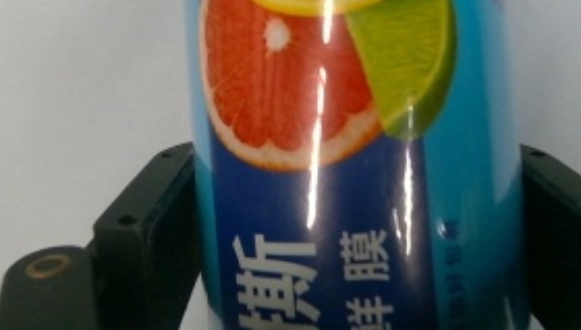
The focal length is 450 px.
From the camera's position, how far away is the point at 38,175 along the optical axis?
155mm

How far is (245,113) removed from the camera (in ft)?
0.232

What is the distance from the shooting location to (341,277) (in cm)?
6.9

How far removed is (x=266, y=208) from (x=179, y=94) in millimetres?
80

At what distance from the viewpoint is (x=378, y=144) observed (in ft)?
0.216

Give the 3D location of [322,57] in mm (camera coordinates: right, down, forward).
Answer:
(5, -16, 66)

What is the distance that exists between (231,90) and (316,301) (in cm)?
3.4

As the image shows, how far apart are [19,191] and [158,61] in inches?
2.73

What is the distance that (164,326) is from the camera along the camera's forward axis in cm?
7.6

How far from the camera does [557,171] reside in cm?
7.8

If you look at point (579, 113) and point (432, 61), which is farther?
point (579, 113)

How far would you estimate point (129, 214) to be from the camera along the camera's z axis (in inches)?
2.81

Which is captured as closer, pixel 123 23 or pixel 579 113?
pixel 579 113

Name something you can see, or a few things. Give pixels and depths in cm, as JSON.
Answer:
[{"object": "tube", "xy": [328, 154], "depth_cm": 6.7}]

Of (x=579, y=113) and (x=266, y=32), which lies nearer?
(x=266, y=32)

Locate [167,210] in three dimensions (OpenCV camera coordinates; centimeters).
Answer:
(-2.0, 0.7, 7.5)

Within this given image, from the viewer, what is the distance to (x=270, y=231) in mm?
72

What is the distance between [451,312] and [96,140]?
0.125 metres
